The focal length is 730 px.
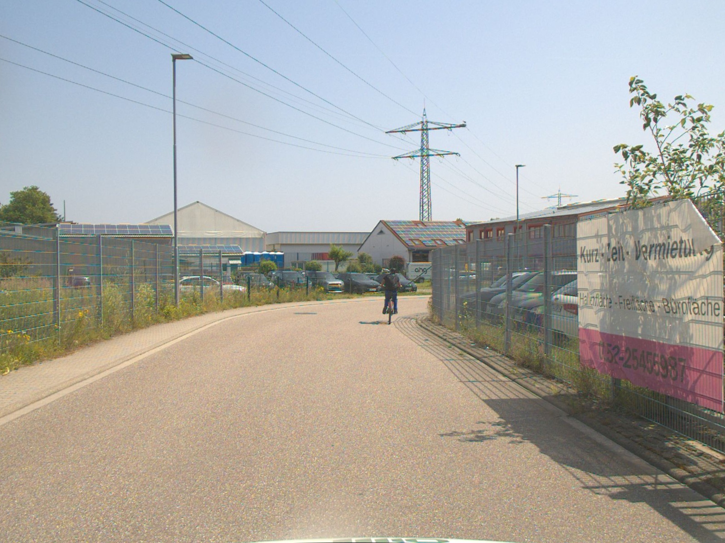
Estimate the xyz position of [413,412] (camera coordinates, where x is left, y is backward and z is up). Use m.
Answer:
(-0.55, -7.86, -1.44)

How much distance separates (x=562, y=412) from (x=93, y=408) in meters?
5.07

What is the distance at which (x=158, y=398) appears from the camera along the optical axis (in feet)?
27.7

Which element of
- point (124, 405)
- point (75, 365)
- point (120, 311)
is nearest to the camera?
point (124, 405)

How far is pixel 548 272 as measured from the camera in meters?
10.6

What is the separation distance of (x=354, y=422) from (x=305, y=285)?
2795cm

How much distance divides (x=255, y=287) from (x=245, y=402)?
22775mm

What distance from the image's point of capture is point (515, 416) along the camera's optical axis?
775 cm

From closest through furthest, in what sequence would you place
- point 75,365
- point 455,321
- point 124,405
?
point 124,405, point 75,365, point 455,321

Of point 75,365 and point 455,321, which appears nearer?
point 75,365

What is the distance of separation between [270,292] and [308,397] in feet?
74.0

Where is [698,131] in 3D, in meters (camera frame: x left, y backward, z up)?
(-3.22, -7.04, 1.28)

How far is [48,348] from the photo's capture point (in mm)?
12049

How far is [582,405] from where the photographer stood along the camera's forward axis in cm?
808

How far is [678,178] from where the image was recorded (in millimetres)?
7617

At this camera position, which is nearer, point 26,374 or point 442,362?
point 26,374

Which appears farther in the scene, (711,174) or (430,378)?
(430,378)

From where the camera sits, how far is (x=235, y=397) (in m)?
8.65

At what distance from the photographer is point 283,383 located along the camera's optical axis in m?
9.71

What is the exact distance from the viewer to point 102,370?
1056 cm

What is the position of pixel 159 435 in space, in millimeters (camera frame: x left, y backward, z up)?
(1852, -6664, -1433)

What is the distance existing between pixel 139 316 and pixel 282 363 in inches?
285

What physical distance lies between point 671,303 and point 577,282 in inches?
101
